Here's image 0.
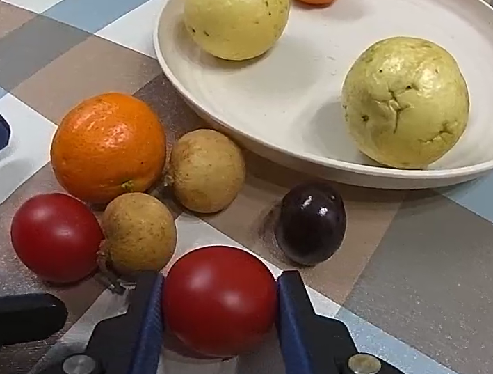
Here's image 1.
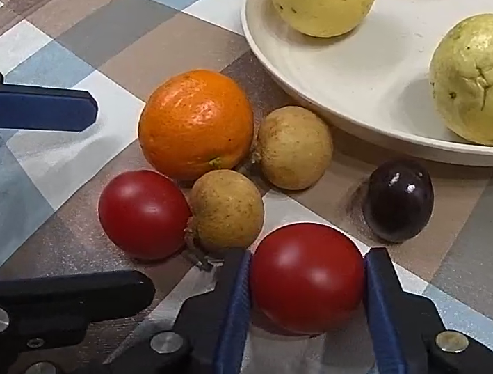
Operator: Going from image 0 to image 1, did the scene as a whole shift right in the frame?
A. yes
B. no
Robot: A
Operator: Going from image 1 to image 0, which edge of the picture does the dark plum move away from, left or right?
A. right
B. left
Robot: A
